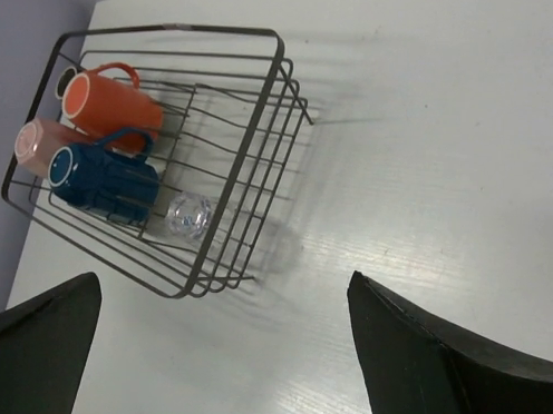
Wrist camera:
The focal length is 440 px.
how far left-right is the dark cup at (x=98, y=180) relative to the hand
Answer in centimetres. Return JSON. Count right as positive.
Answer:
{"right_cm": -15.3}
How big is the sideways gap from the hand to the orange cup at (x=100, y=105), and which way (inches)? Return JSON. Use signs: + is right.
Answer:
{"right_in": -6.2}
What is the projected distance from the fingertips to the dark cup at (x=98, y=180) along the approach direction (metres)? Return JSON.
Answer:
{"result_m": 0.276}
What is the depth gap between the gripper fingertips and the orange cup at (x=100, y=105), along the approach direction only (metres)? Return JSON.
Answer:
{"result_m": 0.356}
